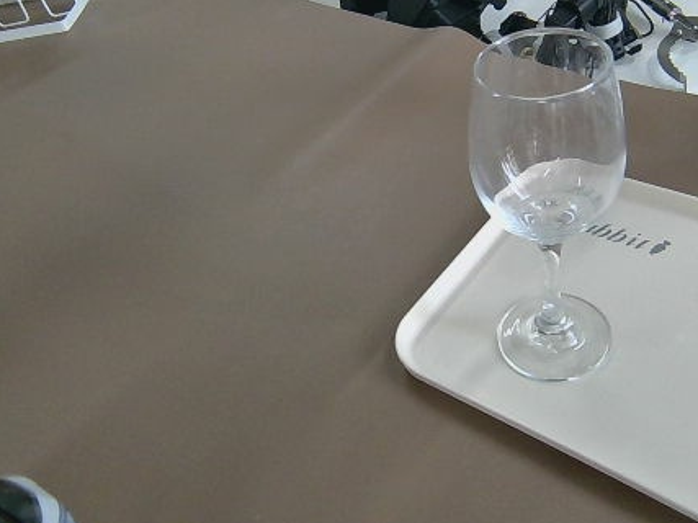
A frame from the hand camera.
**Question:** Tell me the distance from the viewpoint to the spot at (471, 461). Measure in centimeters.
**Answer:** 42.4cm.

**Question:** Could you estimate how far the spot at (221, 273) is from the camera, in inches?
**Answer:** 22.9in.

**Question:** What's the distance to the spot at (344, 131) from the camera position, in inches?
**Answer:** 26.9in.

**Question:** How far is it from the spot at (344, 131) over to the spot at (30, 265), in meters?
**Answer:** 0.288m.

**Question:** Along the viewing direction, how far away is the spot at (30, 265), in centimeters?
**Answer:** 63.7cm.

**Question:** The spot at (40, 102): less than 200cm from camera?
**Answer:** Yes.

